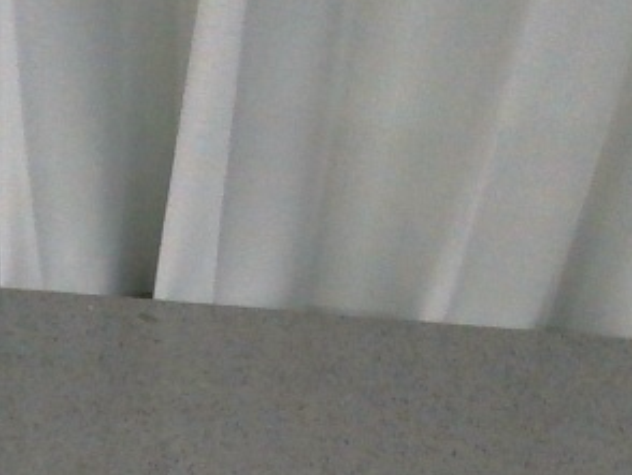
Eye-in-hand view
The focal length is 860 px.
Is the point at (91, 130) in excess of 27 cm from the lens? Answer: yes
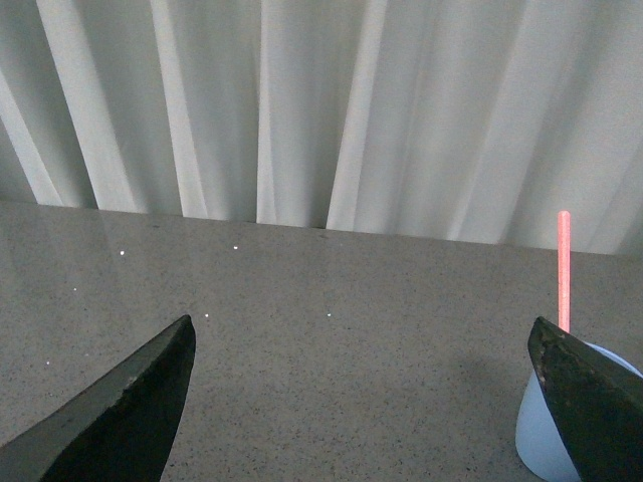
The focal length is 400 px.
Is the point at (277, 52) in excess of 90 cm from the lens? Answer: no
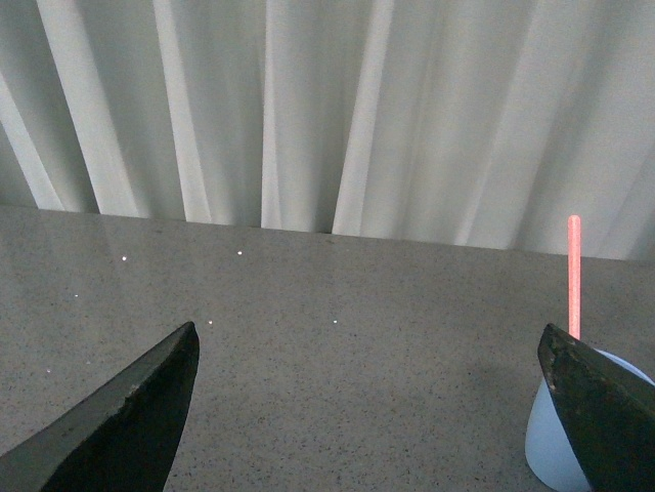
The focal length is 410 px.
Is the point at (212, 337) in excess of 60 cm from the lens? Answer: no
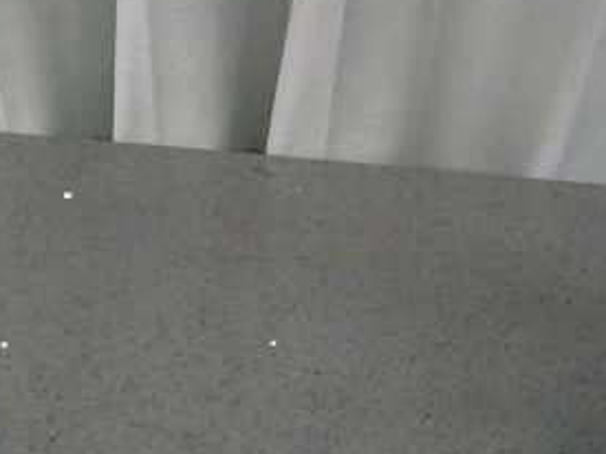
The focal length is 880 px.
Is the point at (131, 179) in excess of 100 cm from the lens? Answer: no
